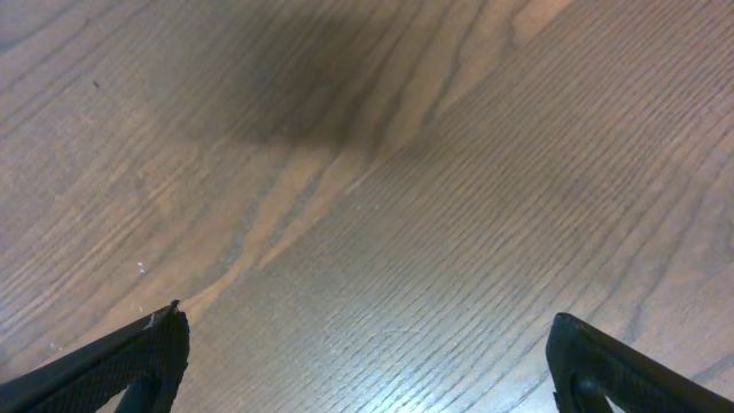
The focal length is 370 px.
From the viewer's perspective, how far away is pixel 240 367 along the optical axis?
0.241 m

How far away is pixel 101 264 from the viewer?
0.830 feet

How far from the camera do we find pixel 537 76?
0.769 feet

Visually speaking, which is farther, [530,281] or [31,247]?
[31,247]

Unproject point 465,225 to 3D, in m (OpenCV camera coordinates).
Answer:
(0.064, 0.013, 0.233)

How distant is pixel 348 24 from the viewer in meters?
0.247

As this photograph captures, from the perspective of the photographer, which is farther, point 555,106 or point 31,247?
point 31,247

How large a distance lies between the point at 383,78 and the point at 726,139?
21.2cm

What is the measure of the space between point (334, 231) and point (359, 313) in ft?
0.180

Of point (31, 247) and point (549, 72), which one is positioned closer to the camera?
point (549, 72)

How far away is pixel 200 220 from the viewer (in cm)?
24.9

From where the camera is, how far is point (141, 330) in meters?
0.080

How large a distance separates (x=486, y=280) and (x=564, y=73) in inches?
5.47

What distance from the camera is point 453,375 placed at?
0.752 feet

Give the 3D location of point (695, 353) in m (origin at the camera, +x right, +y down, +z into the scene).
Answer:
(0.197, 0.088, 0.219)

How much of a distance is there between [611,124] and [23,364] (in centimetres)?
42.0

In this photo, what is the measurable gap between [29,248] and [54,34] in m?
0.153

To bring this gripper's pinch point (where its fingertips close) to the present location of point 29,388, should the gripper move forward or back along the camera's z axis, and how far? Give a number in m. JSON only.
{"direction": "back", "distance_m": 0.035}

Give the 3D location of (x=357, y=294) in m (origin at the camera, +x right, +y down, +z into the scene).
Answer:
(-0.004, 0.057, 0.237)

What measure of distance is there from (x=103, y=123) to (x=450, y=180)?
0.792 ft

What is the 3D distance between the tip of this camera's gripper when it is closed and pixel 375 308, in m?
0.144

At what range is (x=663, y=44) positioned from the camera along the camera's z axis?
0.751 feet

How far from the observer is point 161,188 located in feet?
0.828

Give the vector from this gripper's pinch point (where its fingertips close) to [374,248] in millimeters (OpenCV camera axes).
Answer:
(7, -7, 143)

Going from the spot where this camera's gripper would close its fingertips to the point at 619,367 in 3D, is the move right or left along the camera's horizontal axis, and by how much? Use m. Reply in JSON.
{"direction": "right", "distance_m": 0.048}
